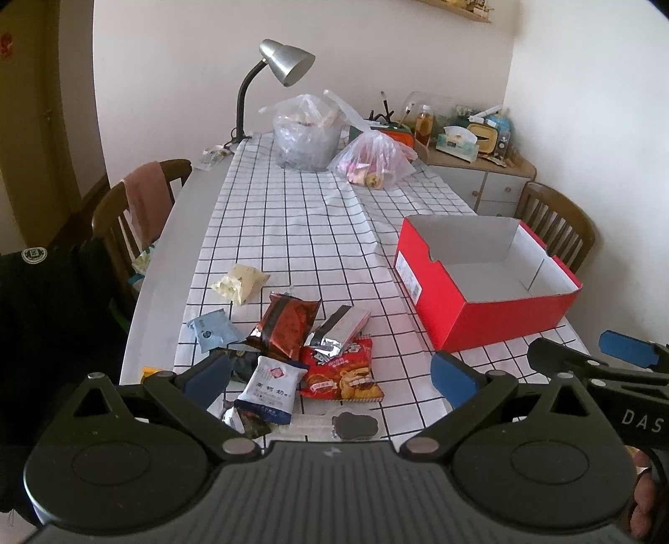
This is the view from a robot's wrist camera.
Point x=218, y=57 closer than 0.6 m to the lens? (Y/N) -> N
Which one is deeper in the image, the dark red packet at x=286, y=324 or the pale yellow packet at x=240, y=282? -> The pale yellow packet is deeper.
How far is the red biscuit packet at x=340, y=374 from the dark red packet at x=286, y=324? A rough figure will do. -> The distance is about 0.09 m.
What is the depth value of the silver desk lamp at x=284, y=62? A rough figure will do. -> Close to 0.75 m.
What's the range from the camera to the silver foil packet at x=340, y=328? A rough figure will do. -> Around 0.40 m.
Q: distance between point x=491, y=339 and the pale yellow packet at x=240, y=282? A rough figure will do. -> I get 0.39 m.
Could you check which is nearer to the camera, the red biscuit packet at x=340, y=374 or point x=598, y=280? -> Should be the red biscuit packet at x=340, y=374.
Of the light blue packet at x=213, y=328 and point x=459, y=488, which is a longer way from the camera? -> I think the light blue packet at x=213, y=328.
